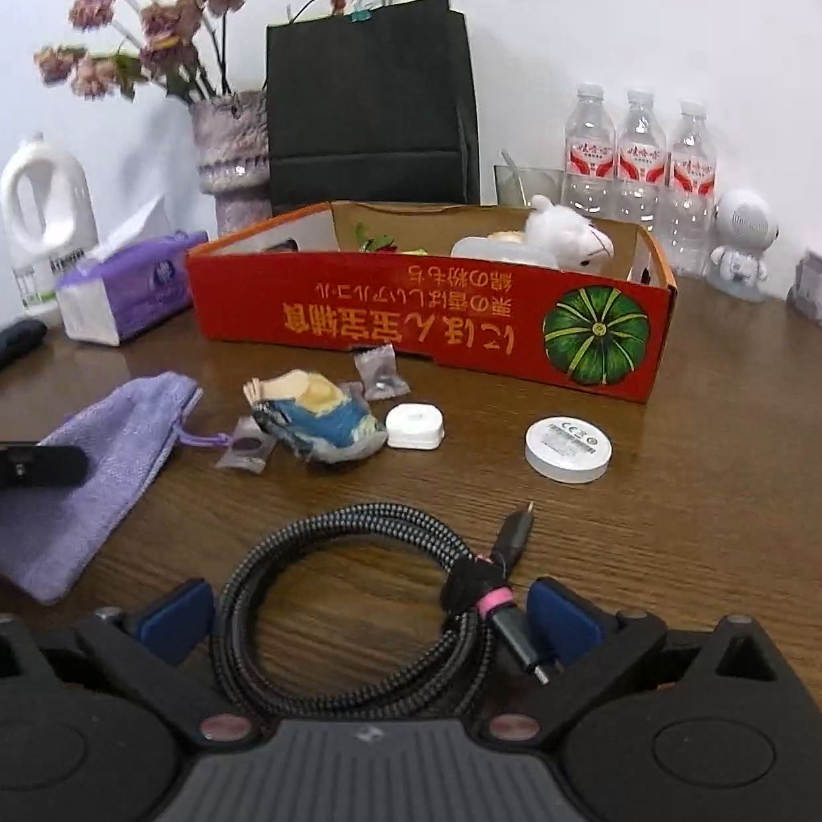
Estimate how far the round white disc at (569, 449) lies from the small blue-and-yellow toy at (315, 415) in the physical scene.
about 11.7 centimetres
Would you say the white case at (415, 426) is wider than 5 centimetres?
no
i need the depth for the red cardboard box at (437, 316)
about 27.3 centimetres
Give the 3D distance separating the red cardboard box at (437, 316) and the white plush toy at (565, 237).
about 11.1 centimetres
